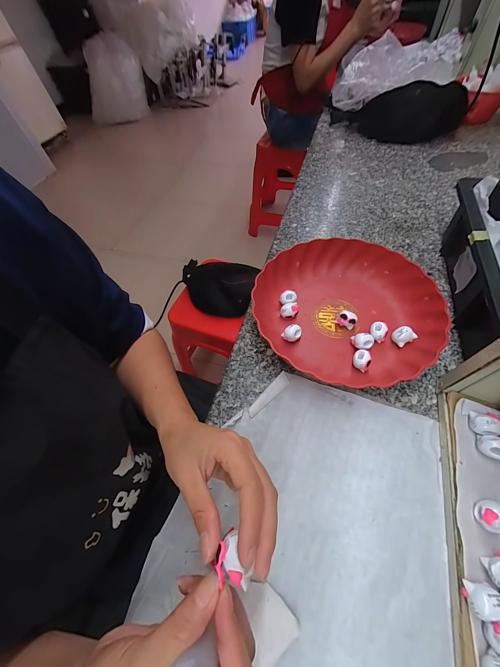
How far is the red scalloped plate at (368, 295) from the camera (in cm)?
35.8
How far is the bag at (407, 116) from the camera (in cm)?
64.7
